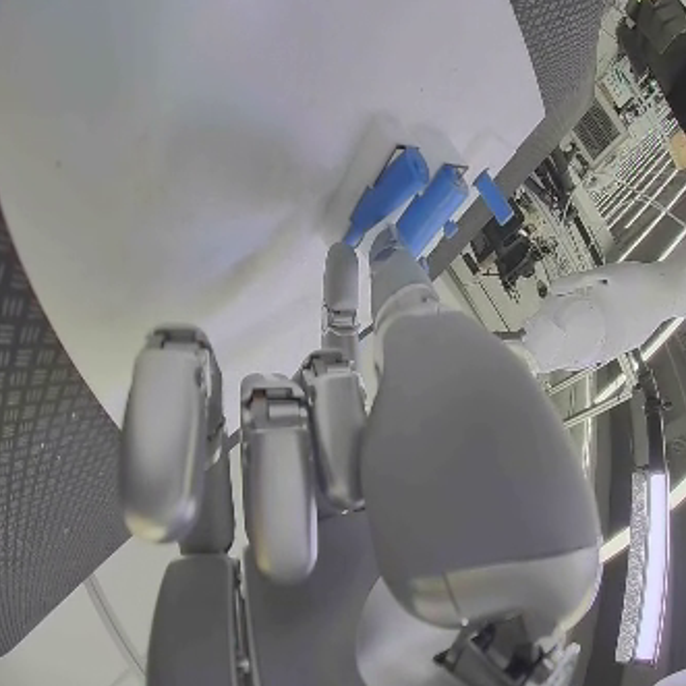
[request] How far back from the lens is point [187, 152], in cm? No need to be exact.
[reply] about 6 cm
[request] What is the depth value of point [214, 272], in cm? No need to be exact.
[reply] about 10 cm
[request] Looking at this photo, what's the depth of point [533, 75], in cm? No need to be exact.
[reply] about 13 cm
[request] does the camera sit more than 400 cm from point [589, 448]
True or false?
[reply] false
